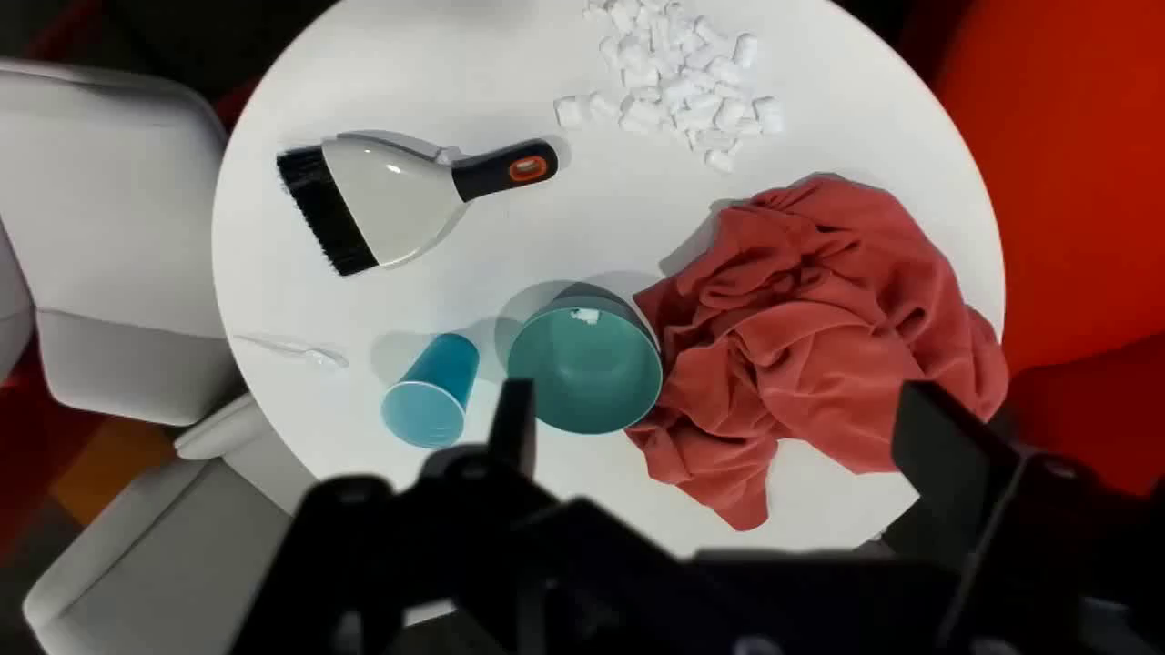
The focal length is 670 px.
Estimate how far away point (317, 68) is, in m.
0.64
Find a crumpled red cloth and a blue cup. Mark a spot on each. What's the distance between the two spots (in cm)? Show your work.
Crumpled red cloth: at (809, 317), depth ~ 62.9 cm
Blue cup: at (436, 386), depth ~ 69.9 cm
Difference across the image ~ 37.4 cm
Depth difference = 69.9 - 62.9 = 7.0 cm
Distance = sqrt(difference across the image**2 + depth difference**2) = sqrt(37.4**2 + 7.0**2) = 38.0 cm
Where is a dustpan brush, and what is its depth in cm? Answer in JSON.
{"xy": [400, 196], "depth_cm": 67.3}
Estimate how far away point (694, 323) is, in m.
0.69
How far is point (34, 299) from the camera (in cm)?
114.8
